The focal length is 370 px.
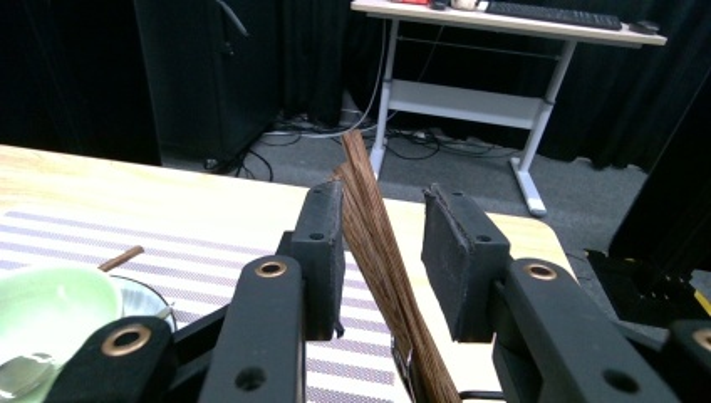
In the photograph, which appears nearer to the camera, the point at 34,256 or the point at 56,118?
the point at 34,256

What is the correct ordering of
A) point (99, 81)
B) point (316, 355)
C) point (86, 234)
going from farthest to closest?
point (99, 81) > point (86, 234) > point (316, 355)

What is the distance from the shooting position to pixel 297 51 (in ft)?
6.356

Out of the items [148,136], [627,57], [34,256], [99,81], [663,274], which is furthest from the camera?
[627,57]

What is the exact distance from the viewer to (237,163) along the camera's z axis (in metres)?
1.704

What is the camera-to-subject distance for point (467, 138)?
6.920 feet

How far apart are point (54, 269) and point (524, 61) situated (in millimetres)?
1918

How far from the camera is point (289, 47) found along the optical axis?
1.910m

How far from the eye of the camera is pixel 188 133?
154.2 cm

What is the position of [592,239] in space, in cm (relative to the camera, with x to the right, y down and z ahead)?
(97.4, 15.4, 147.7)

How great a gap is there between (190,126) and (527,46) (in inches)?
59.28

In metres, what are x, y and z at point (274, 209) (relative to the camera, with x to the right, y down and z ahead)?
(-0.099, 0.009, 0.450)

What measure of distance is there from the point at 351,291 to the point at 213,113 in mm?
1331

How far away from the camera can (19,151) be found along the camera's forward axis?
518 millimetres

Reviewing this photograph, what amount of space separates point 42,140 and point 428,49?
5.354 feet

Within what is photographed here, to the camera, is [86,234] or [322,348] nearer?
[322,348]

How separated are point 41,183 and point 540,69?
6.205 ft

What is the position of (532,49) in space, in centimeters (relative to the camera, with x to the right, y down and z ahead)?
(79.4, -67.7, 161.2)

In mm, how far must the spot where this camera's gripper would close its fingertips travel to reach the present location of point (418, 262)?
291

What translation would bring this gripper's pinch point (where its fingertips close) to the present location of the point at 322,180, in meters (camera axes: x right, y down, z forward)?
(-0.152, -0.103, 1.559)

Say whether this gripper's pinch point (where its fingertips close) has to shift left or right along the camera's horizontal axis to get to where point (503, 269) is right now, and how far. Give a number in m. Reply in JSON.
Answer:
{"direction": "right", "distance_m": 0.022}

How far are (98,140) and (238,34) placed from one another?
26.56 inches

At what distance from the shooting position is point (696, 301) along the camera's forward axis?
3.956 ft

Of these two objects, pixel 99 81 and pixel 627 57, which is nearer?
pixel 99 81

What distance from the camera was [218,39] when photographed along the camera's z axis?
1.322 meters

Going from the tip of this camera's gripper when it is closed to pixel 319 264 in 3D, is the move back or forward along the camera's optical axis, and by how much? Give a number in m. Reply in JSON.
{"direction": "back", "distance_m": 0.038}

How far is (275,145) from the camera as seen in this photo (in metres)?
1.910
